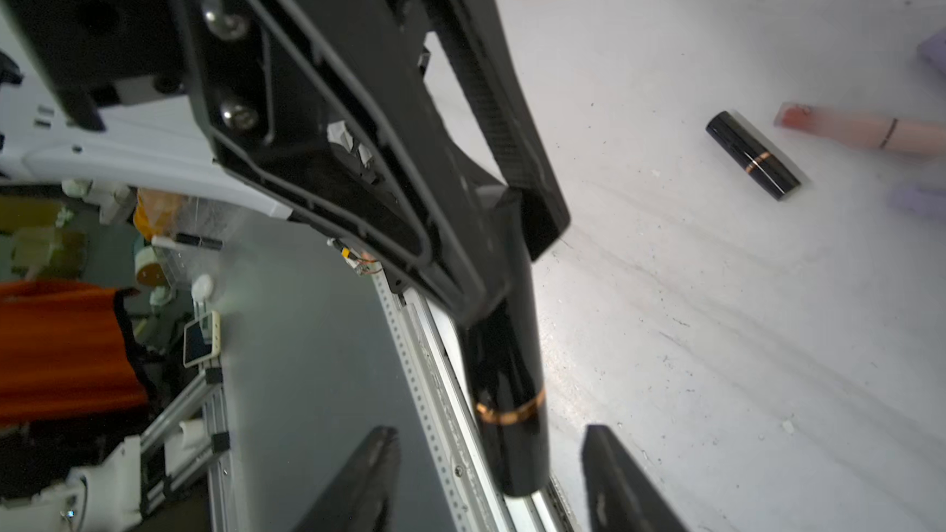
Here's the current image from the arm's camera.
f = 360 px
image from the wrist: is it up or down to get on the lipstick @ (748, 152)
Up.

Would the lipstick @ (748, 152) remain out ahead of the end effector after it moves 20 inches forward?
No.

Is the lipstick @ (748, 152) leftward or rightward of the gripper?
Right.

